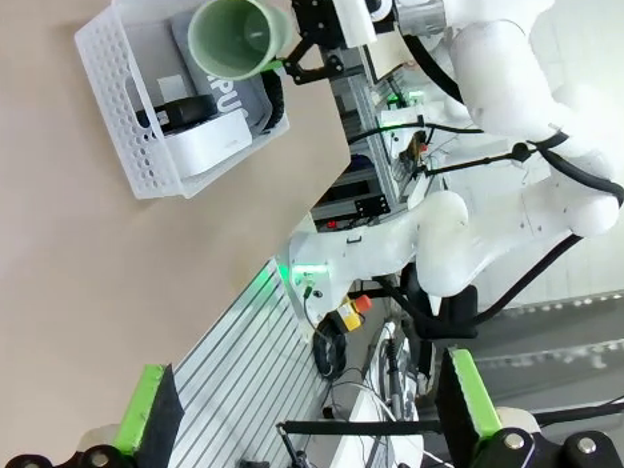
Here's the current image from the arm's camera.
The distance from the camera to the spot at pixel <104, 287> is 44 centimeters.
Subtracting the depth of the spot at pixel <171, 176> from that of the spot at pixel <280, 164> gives 36 centimeters.
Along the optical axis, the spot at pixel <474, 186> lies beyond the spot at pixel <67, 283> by 285 centimeters.
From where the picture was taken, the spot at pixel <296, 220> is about 85 centimeters away.
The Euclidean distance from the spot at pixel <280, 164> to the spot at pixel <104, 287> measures 44 centimeters.
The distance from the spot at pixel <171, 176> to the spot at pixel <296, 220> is 40 centimeters.
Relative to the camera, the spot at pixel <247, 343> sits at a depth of 90 centimeters.
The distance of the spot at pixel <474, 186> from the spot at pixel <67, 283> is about 318 centimeters.
